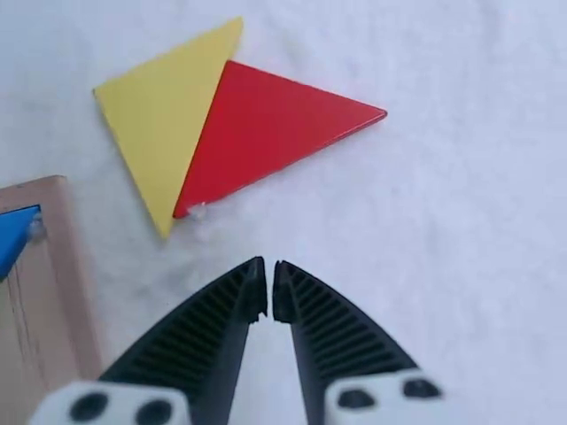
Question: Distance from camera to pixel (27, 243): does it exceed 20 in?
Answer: nope

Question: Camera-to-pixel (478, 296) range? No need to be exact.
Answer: It's roughly 7 in from the lens.

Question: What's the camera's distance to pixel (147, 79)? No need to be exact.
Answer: Around 7 in.

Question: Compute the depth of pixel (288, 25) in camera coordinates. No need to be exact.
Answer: About 7 in.

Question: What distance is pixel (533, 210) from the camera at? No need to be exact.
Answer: Pixel (533, 210) sits about 7 in away.

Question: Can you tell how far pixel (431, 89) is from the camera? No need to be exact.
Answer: Maybe 7 in.

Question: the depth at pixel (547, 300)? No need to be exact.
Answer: 7 in, roughly.

